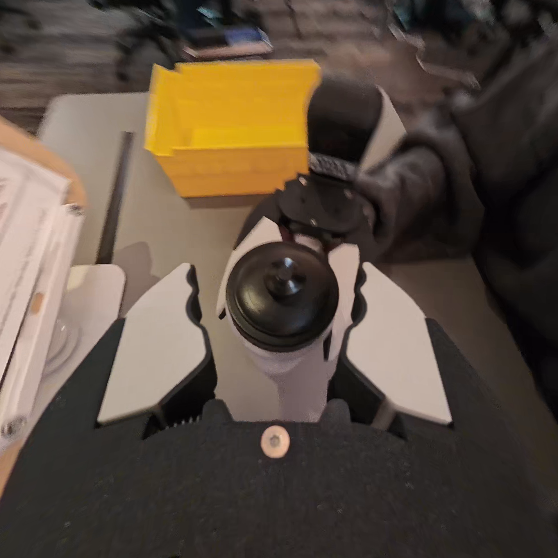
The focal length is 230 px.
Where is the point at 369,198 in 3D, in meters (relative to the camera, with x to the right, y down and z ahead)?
(0.109, -0.097, 0.282)

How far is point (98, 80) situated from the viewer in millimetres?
1638

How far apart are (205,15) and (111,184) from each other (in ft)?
6.074

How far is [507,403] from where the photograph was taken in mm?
299

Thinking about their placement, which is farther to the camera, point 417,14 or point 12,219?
point 417,14

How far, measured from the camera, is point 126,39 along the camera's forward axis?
1.795 m

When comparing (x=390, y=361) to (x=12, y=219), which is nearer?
(x=390, y=361)

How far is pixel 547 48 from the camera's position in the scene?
293 mm

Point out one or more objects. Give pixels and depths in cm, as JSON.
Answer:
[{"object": "yellow bin", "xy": [229, 126], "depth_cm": 49.2}, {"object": "grey sleeve", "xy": [423, 187], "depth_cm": 31.5}, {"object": "grey table", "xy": [169, 229], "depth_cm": 38.7}]

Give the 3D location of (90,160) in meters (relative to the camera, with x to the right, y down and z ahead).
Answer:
(-0.356, -0.223, 0.442)

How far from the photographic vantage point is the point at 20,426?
160mm

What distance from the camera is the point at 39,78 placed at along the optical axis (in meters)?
1.622

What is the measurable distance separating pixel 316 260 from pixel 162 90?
45.2 cm

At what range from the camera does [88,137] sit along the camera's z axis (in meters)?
0.467

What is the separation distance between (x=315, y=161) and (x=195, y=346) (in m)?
0.175

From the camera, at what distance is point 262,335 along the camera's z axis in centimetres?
12.3

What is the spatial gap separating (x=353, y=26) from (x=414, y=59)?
687mm

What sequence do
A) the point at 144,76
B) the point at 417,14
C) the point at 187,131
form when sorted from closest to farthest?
1. the point at 187,131
2. the point at 144,76
3. the point at 417,14
